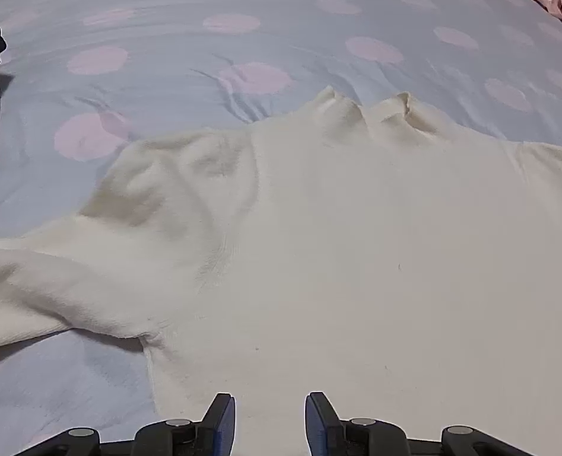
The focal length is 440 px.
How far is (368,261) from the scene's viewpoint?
0.989 ft

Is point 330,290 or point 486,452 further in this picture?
point 330,290

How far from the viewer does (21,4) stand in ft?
2.073

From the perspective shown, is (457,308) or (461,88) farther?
(461,88)

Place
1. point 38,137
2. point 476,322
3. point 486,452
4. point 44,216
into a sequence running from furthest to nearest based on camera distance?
point 38,137 > point 44,216 > point 476,322 > point 486,452

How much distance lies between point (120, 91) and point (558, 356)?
46.2cm

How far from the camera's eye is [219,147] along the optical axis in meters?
0.356

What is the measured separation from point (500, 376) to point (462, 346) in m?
0.034

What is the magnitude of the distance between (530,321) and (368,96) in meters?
0.279

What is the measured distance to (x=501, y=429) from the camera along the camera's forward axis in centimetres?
23.1

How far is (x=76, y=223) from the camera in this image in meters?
0.313

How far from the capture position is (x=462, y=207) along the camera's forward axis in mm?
351

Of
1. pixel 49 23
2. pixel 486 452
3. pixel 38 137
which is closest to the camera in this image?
pixel 486 452

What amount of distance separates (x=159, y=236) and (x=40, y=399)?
0.137 meters

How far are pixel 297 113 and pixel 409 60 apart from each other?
22.6 cm

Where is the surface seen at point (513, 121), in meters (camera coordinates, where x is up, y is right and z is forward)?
(0.136, 0.274, 0.473)

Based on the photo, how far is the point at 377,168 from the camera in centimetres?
36.9

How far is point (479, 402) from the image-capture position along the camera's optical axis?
0.793 ft

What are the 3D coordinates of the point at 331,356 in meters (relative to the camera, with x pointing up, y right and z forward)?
(-0.075, 0.030, 0.254)

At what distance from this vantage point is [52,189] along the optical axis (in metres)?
0.335

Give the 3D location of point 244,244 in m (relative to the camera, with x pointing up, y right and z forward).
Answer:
(-0.011, -0.025, 0.308)

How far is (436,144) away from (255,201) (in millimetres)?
194
